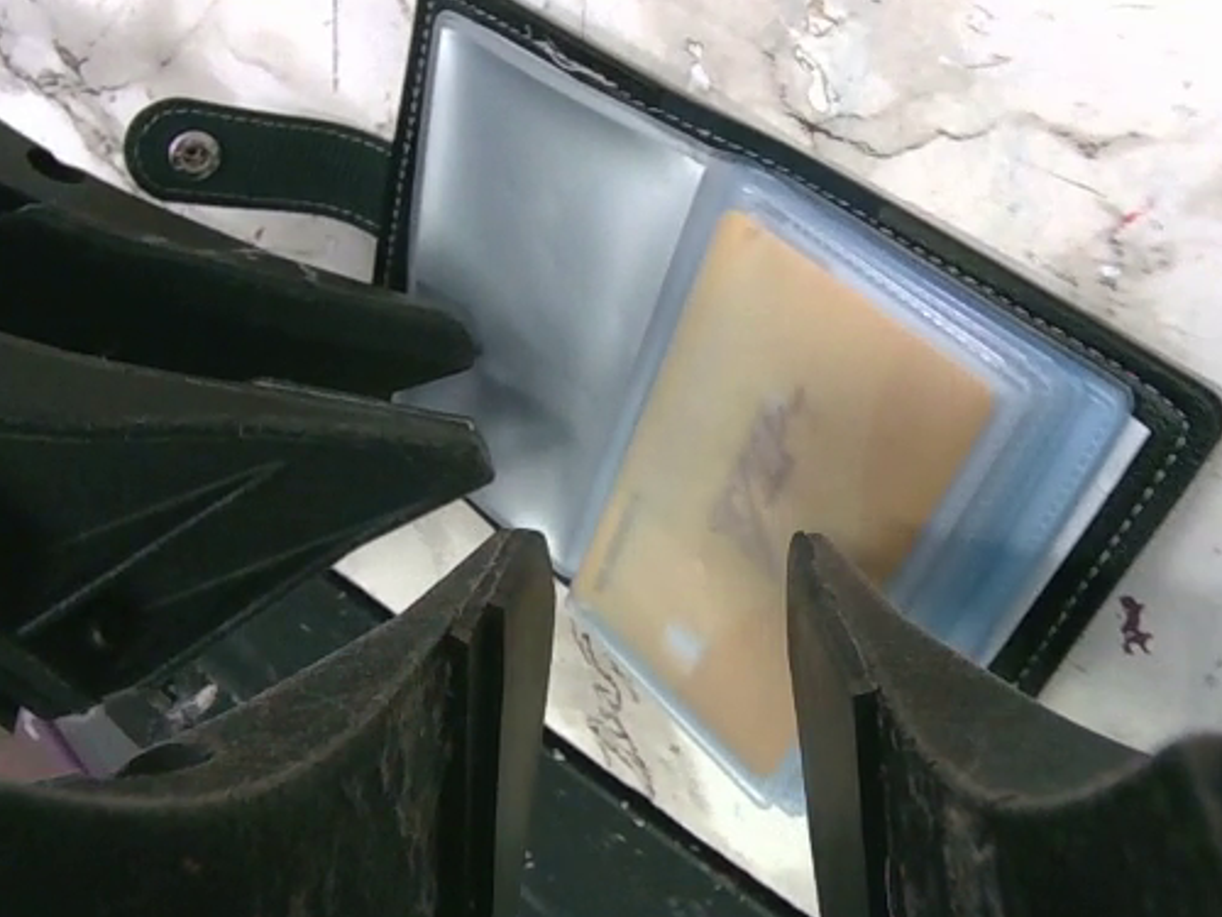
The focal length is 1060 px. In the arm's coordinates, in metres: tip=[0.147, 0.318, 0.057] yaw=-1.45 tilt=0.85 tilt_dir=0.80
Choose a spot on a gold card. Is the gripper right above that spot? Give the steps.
Gold card: pixel (815, 416)
Where the gripper would land: (796, 490)
Gap right in the picture ≈ 0.004 m
Gap up in the picture ≈ 0.014 m
Picture right, in the arm's axes = (cos(yaw), sin(yaw)) = (cos(-1.45), sin(-1.45)) = (0.121, -0.993)
Picture up, in the arm's axes = (-sin(yaw), cos(yaw)) = (0.993, 0.121)
Move = gap right × picture right + gap up × picture up = 0.004 × (0.121, -0.993) + 0.014 × (0.993, 0.121) = (0.014, -0.002) m
Target = tip + move = (0.147, 0.318) + (0.014, -0.002) = (0.161, 0.316) m
Length of the move = √(0.014² + (-0.002)²) = 0.014 m
Lined up (within 0.02 m)? 0.014 < 0.02, so yes
